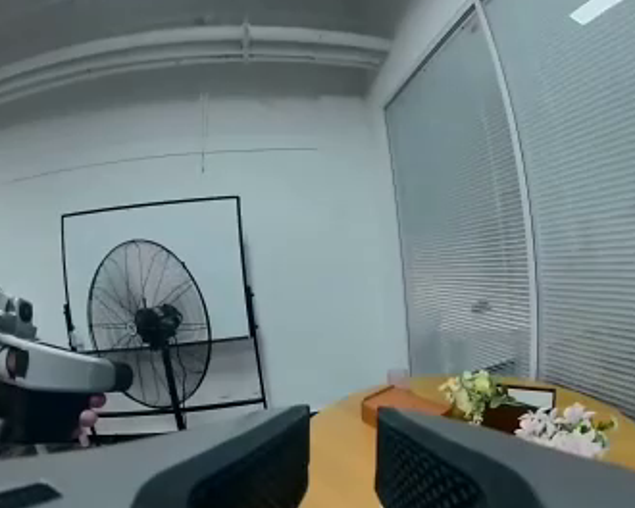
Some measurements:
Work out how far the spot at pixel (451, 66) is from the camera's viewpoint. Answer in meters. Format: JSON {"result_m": 1.31}
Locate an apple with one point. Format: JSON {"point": null}
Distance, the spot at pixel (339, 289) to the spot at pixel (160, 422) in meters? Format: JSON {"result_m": 1.75}
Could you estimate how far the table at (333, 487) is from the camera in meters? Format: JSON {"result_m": 0.56}
